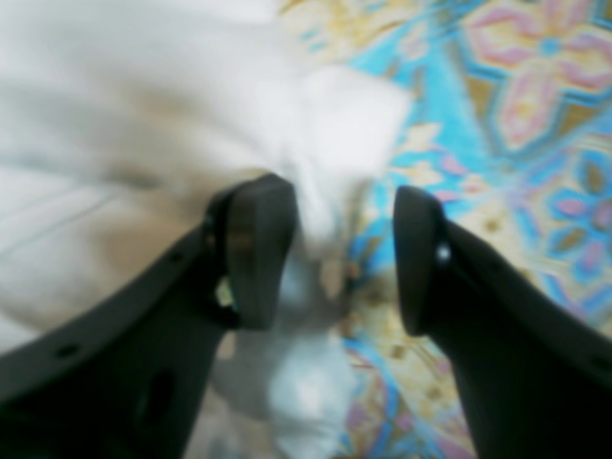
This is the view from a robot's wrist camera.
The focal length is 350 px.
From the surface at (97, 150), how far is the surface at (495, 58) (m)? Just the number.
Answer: 0.177
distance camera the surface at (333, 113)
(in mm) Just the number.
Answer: 153
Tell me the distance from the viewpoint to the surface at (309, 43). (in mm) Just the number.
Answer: 146
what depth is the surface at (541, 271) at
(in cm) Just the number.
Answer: 17.1
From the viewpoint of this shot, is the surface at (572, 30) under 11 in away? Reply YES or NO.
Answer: YES
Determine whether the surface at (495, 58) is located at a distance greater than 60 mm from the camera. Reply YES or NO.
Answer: YES
